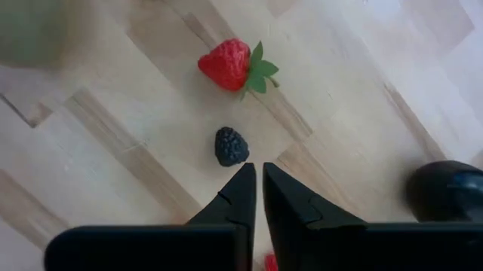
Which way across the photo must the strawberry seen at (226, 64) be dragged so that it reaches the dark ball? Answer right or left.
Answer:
Right
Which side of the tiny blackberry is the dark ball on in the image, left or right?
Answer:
Right
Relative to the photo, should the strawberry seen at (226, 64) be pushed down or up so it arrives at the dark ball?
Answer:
Down
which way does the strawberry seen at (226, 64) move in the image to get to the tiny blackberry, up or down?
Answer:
Down
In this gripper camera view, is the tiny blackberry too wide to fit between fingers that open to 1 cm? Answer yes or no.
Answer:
Yes
